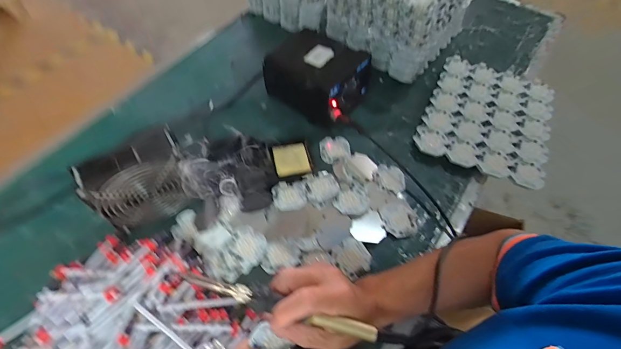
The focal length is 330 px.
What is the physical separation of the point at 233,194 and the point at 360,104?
10.67 inches

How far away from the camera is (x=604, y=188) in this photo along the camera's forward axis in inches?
46.32

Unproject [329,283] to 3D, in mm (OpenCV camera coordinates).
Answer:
(17, 96, 294)

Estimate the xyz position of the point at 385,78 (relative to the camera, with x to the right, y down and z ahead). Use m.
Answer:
(0.139, -0.179, 0.618)

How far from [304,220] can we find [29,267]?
361 mm

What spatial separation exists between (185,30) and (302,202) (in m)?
1.807

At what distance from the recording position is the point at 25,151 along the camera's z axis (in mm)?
1638

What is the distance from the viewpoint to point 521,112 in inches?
22.13

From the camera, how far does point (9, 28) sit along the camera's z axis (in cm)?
181.6

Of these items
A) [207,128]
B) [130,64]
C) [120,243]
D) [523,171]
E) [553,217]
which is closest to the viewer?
[120,243]

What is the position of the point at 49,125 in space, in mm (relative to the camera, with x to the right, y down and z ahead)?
(-1319, -246, 1675)

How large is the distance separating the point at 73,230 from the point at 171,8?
1752mm

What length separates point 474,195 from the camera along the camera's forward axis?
0.494 metres

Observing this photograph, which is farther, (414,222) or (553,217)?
(553,217)

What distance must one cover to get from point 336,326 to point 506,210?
1335mm

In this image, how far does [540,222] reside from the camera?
4.464 ft

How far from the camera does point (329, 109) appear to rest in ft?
1.692

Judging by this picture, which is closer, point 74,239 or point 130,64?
point 74,239

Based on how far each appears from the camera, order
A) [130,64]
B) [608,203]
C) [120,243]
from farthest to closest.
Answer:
[130,64]
[608,203]
[120,243]

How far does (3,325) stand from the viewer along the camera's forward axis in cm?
39.5

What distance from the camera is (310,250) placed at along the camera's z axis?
1.440ft

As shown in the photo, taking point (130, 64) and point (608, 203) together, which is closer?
point (608, 203)

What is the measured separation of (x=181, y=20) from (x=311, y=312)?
2023 mm
